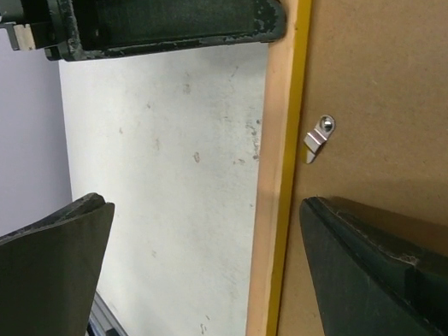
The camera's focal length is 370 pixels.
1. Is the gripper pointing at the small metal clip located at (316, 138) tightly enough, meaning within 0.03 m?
no
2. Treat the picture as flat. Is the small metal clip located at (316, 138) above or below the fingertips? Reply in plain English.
In the picture, the small metal clip located at (316, 138) is above the fingertips.
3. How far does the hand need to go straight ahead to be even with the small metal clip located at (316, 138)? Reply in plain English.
Roughly 0.018 m.
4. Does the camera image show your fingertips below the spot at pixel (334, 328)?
No.
